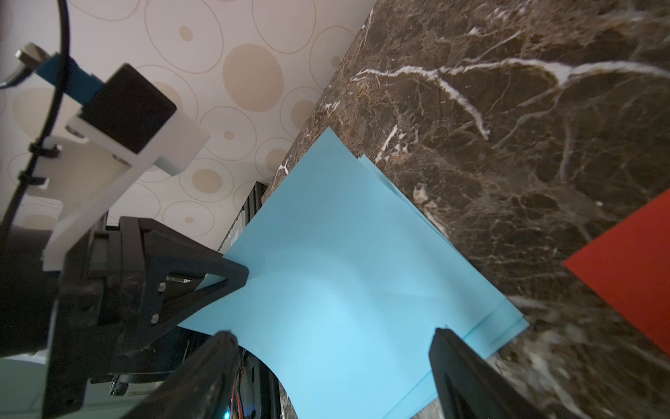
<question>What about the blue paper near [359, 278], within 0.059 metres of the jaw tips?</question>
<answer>no</answer>
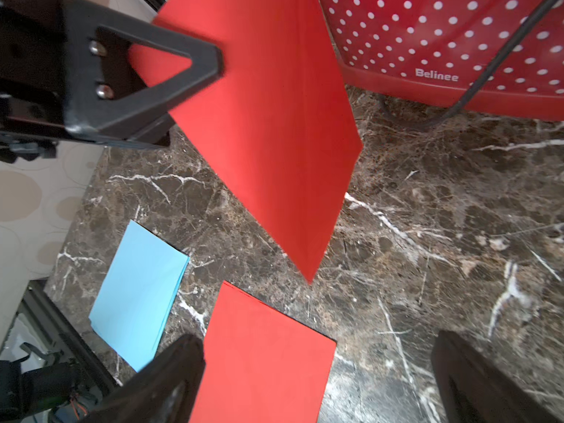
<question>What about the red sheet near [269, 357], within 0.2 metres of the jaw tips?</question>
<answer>no</answer>
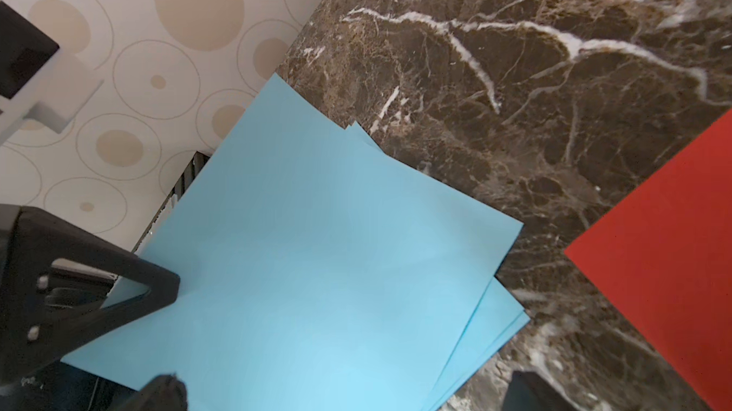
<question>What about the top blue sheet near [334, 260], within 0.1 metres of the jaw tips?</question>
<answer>no</answer>
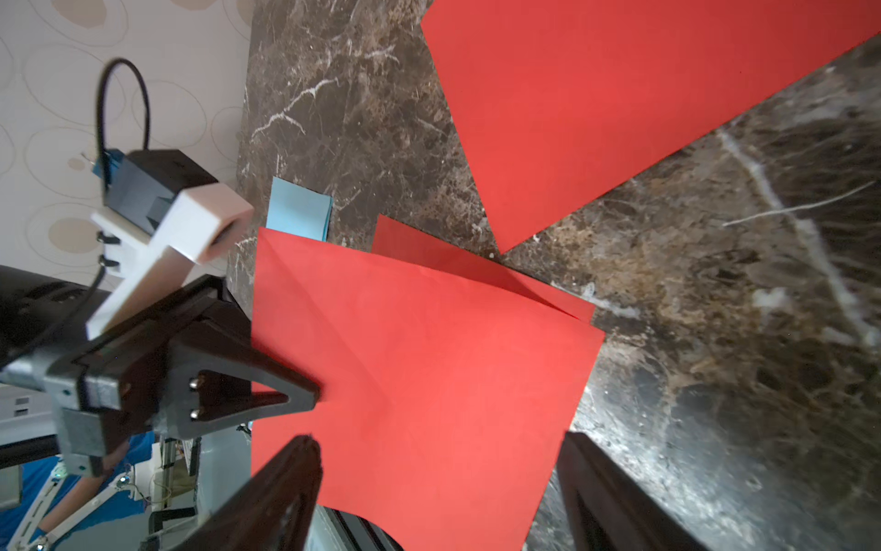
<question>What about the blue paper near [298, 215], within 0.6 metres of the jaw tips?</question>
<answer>yes</answer>
